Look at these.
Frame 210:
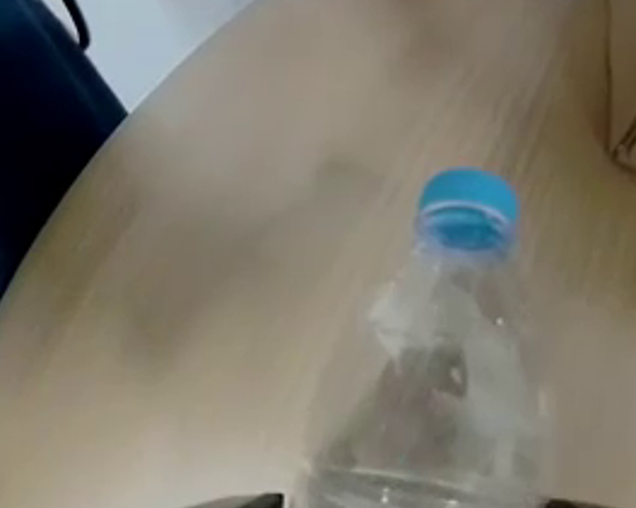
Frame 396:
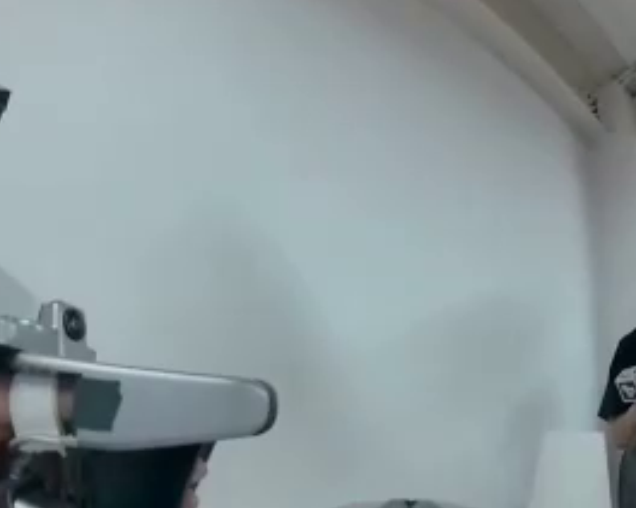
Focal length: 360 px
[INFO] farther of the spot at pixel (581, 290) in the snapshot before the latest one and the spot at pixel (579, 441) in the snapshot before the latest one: spot at pixel (581, 290) in the snapshot before the latest one
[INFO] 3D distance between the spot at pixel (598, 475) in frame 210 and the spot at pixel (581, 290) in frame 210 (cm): 7.6
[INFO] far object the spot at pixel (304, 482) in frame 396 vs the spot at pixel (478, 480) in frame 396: spot at pixel (478, 480) in frame 396
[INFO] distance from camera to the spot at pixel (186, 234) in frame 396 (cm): 65.6
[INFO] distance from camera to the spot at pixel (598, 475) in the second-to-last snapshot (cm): 9.0
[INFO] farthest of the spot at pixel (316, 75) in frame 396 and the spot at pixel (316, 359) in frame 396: spot at pixel (316, 75) in frame 396
